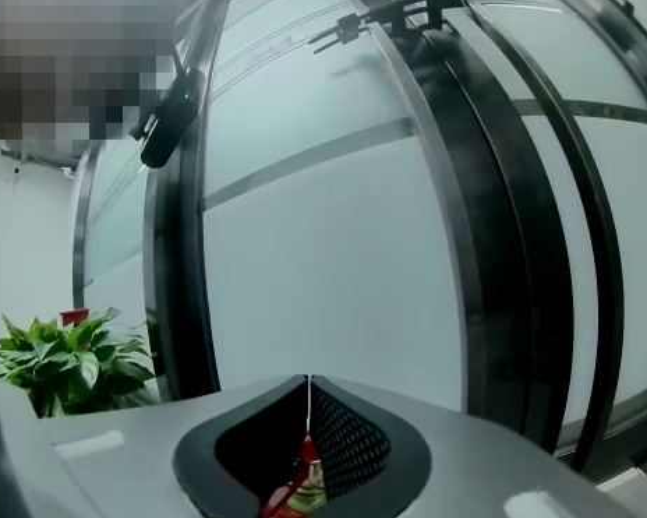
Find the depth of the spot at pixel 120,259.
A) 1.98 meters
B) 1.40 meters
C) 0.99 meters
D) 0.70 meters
D)
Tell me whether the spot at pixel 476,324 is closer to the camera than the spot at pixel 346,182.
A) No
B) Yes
B)
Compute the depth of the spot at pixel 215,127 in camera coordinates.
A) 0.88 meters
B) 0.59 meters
B)
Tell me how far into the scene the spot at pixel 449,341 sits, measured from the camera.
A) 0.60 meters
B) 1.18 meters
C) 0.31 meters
C)
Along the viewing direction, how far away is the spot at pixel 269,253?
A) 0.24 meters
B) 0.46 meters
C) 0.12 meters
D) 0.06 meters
B)
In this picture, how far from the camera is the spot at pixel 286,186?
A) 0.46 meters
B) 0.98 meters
A)
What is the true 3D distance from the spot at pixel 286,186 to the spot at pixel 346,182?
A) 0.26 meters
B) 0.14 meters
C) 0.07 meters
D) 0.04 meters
B)
